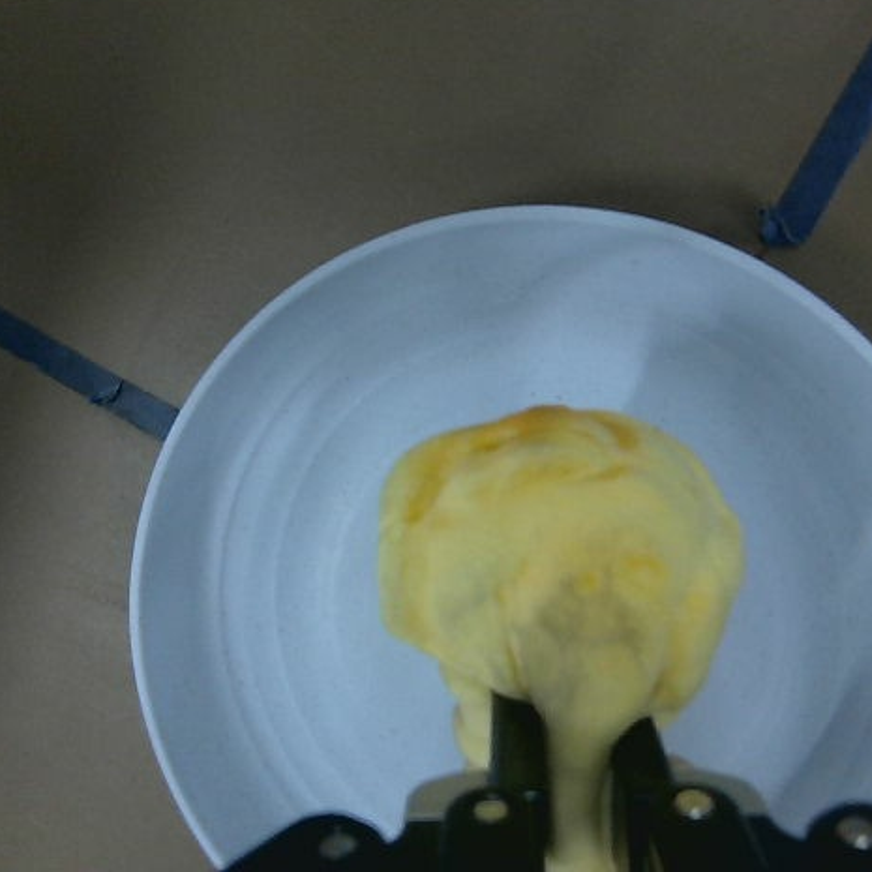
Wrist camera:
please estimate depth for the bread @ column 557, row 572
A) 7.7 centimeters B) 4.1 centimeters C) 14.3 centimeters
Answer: C) 14.3 centimeters
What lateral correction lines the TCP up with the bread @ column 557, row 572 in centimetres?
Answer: 0.3 centimeters to the left
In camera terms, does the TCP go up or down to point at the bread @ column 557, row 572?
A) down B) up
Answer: B) up
